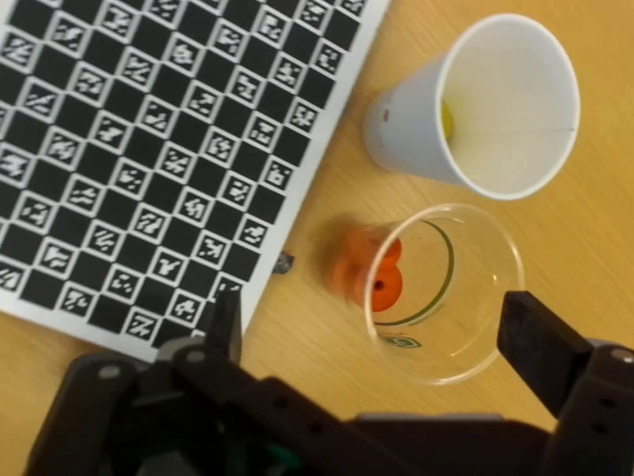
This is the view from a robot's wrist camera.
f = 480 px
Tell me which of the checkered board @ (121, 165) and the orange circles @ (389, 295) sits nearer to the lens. the checkered board
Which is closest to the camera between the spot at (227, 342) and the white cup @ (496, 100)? the spot at (227, 342)
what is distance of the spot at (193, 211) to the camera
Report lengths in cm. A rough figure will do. 29 centimetres
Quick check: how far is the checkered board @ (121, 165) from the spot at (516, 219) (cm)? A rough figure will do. 29 centimetres
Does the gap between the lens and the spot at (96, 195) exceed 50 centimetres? no
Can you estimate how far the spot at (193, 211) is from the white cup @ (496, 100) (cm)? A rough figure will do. 19 centimetres
